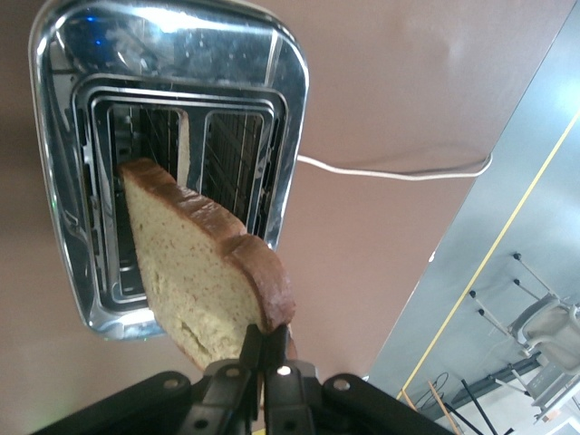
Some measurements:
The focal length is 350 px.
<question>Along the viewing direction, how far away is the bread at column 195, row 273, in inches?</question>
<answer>7.1 in</answer>
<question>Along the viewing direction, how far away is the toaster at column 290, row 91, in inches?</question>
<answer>8.7 in</answer>
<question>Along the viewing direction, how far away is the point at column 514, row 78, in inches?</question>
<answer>23.0 in</answer>
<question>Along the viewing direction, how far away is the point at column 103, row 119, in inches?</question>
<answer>7.3 in</answer>
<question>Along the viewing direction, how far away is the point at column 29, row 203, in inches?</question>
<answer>14.1 in</answer>
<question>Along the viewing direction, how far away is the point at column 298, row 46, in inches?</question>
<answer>8.3 in</answer>
